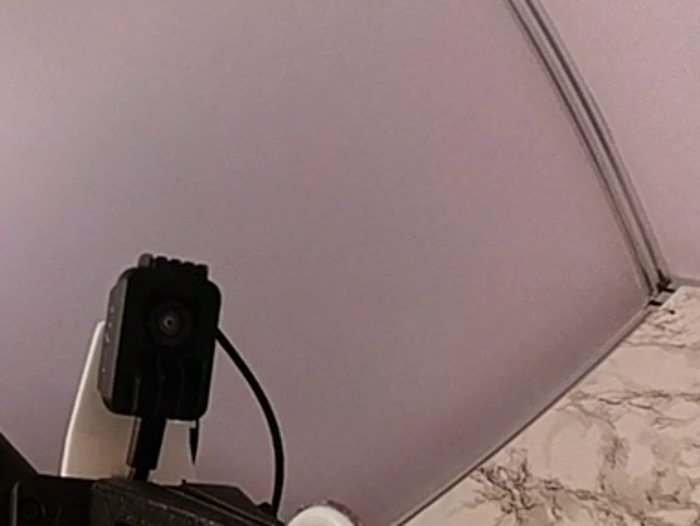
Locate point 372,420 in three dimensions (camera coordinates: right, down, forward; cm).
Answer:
(2.7, 17.8, 70.9)

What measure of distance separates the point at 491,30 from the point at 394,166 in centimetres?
22.1

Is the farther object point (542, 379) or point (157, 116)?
point (542, 379)

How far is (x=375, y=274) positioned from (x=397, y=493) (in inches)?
10.40

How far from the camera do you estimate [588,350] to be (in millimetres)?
803

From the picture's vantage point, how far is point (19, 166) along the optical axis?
1.889ft

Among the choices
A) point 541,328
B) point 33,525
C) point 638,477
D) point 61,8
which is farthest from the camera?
point 541,328

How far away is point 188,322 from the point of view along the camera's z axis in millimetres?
207

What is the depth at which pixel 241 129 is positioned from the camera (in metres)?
0.65

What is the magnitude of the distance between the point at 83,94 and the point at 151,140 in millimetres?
87

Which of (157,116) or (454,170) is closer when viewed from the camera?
(157,116)

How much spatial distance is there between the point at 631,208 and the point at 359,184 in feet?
1.25

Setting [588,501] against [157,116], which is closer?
[588,501]

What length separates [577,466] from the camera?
0.58 metres

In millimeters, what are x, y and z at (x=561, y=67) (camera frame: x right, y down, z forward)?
(272, -245, 751)

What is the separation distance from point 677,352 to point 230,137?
54.1cm

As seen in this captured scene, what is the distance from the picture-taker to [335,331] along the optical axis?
27.18 inches

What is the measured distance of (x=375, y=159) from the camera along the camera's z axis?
0.69 meters

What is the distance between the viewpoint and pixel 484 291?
0.75 metres

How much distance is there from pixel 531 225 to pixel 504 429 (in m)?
0.25

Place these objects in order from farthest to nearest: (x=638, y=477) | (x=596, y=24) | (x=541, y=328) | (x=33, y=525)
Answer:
(x=541, y=328), (x=596, y=24), (x=638, y=477), (x=33, y=525)

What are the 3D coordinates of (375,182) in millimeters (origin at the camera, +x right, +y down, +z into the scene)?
(29, -88, 697)

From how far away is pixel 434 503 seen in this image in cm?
66.4
